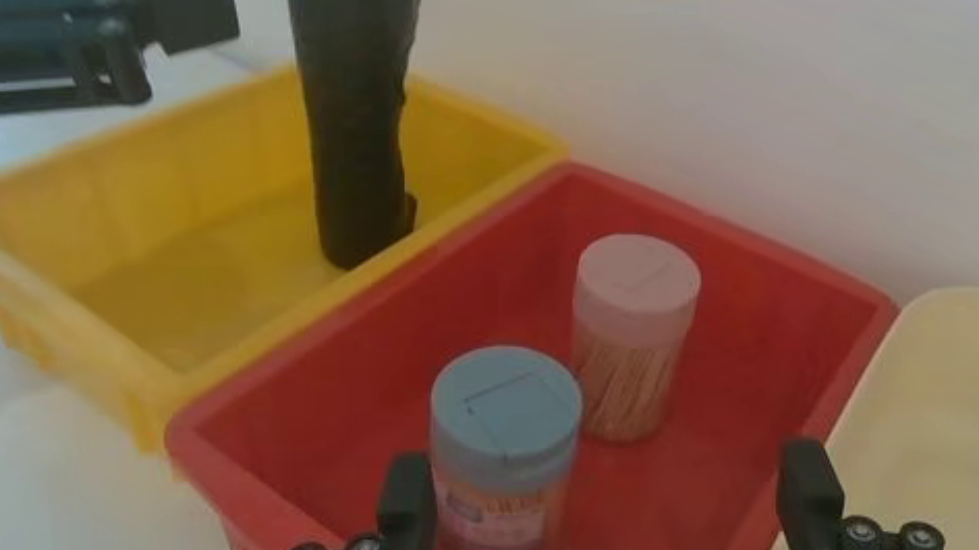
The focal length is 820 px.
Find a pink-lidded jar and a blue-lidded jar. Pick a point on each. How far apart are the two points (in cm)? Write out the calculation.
Pink-lidded jar: pixel (637, 283), depth ~ 32.2 cm
Blue-lidded jar: pixel (509, 407), depth ~ 26.2 cm
Gap across the image ~ 6.2 cm
Depth gap = 32.2 - 26.2 = 6.0 cm
Total distance = sqrt(gap across the image**2 + depth gap**2) = sqrt(6.2**2 + 6.0**2) = 8.6 cm
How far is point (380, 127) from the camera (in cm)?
38.9
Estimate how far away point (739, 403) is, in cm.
38.9
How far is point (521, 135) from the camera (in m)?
0.43
